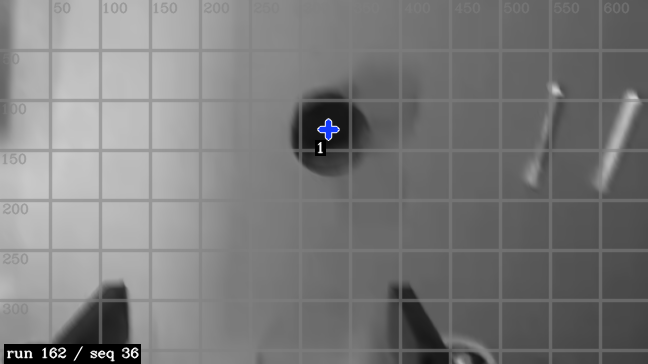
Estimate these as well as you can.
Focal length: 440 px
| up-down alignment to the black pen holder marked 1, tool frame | 1.0 centimetres up |
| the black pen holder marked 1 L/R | right |
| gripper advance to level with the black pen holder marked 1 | 43.9 centimetres |
